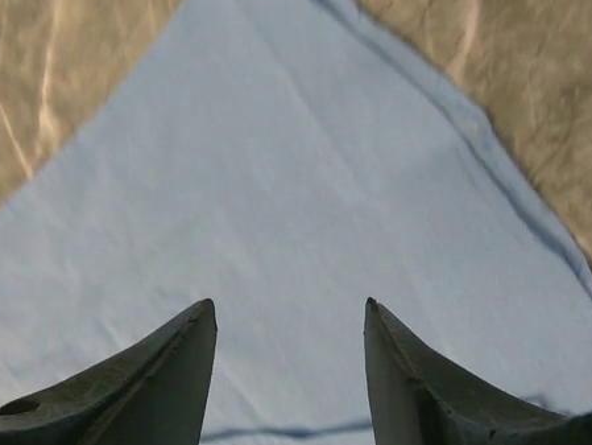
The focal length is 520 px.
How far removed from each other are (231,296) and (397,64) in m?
0.149

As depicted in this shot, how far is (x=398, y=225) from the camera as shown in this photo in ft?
0.823

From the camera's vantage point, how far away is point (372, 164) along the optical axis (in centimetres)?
24.6

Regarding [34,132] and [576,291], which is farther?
[34,132]

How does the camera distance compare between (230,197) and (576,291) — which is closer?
(576,291)

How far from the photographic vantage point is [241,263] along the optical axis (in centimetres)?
28.1

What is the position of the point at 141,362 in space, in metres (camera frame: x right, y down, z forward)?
(-0.029, 0.026, 0.097)

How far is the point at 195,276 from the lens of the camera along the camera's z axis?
0.955ft

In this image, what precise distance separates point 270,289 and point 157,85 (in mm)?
120

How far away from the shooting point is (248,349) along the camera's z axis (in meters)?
0.296

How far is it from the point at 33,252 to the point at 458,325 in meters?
0.253

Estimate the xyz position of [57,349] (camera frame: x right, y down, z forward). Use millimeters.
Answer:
(-157, 83, 338)

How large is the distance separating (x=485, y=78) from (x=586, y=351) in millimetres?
139

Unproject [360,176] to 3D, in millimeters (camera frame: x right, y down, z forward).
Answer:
(31, -22, 249)

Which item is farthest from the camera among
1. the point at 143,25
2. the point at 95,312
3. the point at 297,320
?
the point at 95,312

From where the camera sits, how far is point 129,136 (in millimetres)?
277

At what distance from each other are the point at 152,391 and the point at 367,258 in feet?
0.595

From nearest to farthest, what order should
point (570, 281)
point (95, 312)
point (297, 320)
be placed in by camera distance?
point (570, 281)
point (297, 320)
point (95, 312)

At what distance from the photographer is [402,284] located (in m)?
0.259

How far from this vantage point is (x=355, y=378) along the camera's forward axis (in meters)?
0.282

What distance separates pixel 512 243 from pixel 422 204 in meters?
0.045

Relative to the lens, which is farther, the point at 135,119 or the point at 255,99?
the point at 135,119

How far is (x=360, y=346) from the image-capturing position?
27.6 centimetres
